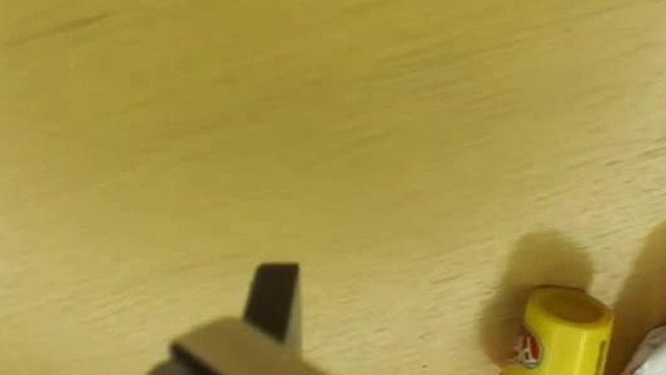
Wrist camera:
distance from camera to the spot at pixel (463, 48)? It's 36 centimeters away.
Judging from the image, how far is the spot at pixel (178, 235) from the spot at pixel (370, 312)? Around 9 centimeters.
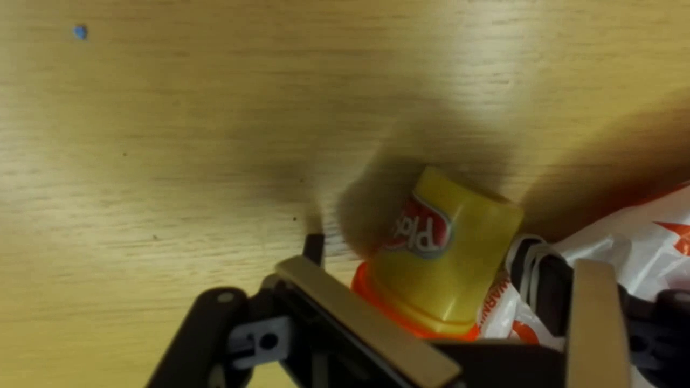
distance from camera to the spot at pixel (605, 231)? It's 16 centimeters away.
Judging from the image, how far is the spot at pixel (496, 356) from the spot at pixel (551, 77)? Around 10 centimeters.
